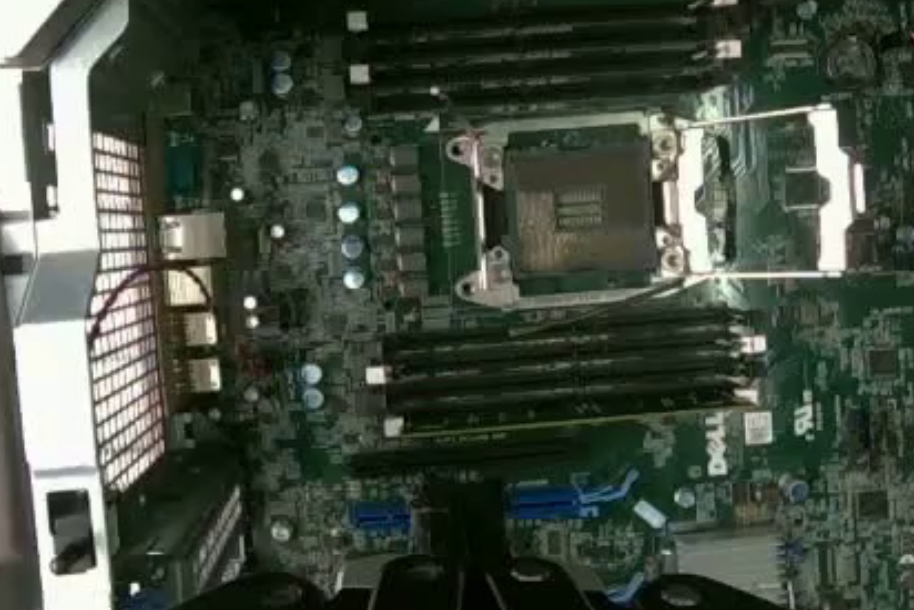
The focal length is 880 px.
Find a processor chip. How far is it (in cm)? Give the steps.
Location: (577, 202)
Opposite edges: (510, 212), (649, 205)
Apparent span = sqrt((649 - 510)**2 + (212 - 205)**2) = 139 px
True span ~ 5.6 cm
Distance from the camera = focal length * true span / apparent span = 880 * 5.6 / 139 = 35.5 cm
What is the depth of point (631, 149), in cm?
35.1
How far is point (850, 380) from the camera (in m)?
0.357
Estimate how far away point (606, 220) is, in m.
0.352
